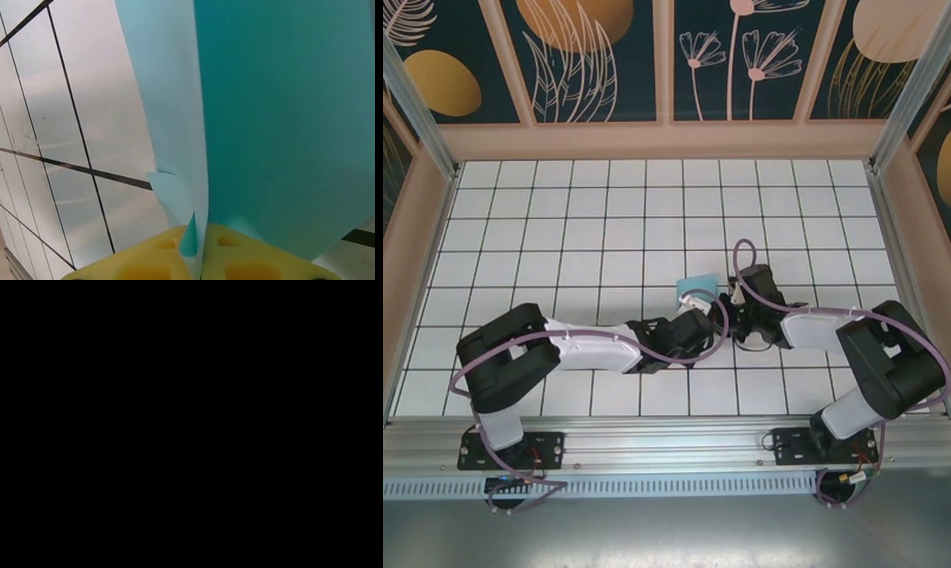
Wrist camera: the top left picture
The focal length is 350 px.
What forward distance along the gripper's axis separates the fingertips from the paper located at (286, 77)? Measure in cm. Use a full sentence.
Answer: Along the tool axis, the paper located at (286, 77) sits beyond the tool tip by 1.2 cm.
Please report the up or down distance, in the wrist camera image, between the gripper's pointing line and the paper located at (286, 77). Measure in cm. Use a full sentence.
Answer: In end-effector coordinates, the vertical delta from the gripper's pointing axis to the paper located at (286, 77) is 4.3 cm up.
What's the horizontal offset of the paper located at (286, 77) from the tool tip in this view? Measure in cm. Use a full sentence.
Answer: To line the gripper up with the paper located at (286, 77), it needs to move 2.2 cm to the right.
